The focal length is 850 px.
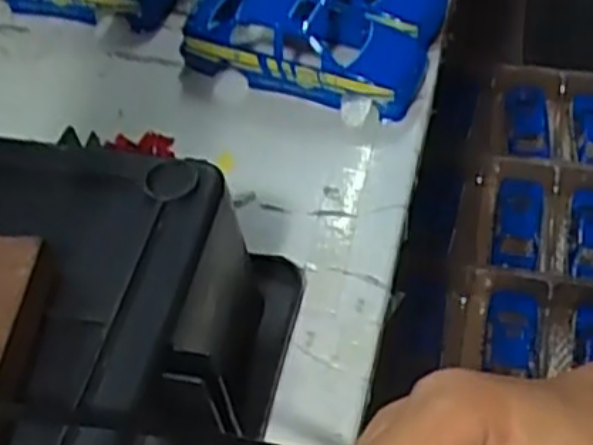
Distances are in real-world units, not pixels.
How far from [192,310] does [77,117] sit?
0.738ft

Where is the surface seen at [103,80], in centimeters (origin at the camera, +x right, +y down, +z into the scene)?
(-10.8, -8.0, 49.7)

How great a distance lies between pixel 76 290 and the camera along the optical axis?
0.284m

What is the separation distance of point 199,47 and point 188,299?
221 millimetres

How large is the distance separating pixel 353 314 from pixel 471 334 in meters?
0.482

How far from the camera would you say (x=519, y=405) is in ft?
0.747

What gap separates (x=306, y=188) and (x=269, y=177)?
2.1 centimetres

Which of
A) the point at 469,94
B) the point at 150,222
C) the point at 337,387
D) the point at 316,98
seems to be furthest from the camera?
the point at 469,94

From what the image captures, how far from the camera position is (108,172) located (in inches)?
12.49

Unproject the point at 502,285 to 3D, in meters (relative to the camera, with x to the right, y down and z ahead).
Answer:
(0.200, 0.061, 0.816)

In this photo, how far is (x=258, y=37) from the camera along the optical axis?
498 mm

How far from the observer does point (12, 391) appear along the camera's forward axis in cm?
26.2

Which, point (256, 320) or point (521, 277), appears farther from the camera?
point (521, 277)

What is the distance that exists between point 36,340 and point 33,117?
0.247 meters

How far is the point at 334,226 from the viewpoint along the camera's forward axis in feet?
1.339

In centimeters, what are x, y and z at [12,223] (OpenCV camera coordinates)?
(-9.7, 0.1, 30.5)

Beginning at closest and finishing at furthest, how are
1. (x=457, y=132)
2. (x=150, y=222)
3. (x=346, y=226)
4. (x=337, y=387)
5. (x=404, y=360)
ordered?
(x=150, y=222), (x=337, y=387), (x=346, y=226), (x=404, y=360), (x=457, y=132)

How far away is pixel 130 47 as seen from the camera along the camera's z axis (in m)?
0.515

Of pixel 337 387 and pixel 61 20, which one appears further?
pixel 61 20

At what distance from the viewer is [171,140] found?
0.457 metres

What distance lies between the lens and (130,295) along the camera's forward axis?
28.4 centimetres

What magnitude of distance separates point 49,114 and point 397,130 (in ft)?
0.634

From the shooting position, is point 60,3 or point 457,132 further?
point 457,132
